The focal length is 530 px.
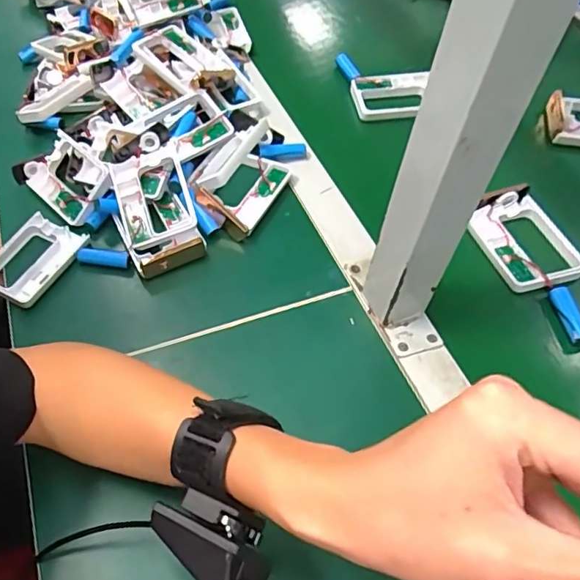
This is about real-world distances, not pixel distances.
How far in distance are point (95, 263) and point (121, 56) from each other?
0.875 feet

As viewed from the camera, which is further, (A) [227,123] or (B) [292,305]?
(A) [227,123]

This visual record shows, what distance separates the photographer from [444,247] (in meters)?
0.393

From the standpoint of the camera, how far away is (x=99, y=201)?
495 mm

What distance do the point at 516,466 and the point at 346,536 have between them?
0.069m

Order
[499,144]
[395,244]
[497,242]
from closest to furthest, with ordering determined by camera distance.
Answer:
1. [499,144]
2. [395,244]
3. [497,242]

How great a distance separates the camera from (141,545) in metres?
0.343

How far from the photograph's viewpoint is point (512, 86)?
0.299 meters

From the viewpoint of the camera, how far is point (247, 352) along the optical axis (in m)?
0.437

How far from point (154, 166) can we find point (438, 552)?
0.418 m

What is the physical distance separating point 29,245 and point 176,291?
16.5cm

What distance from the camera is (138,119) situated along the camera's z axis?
54.9cm

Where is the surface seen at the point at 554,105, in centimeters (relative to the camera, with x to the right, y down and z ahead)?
(26.7, -19.3, 64.0)

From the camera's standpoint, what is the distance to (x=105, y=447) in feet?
0.984

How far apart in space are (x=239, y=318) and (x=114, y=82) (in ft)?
1.105

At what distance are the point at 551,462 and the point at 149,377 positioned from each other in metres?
0.204

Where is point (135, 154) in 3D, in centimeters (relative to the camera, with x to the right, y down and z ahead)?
(-15.6, -13.3, 50.6)

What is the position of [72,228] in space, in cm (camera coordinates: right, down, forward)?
(-21.9, -6.1, 49.6)

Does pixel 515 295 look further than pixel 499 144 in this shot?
Yes

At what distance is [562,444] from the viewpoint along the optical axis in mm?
186

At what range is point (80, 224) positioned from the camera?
0.500 meters

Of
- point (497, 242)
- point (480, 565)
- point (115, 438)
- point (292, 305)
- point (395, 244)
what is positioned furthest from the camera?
point (497, 242)

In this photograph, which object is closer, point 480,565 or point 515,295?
point 480,565
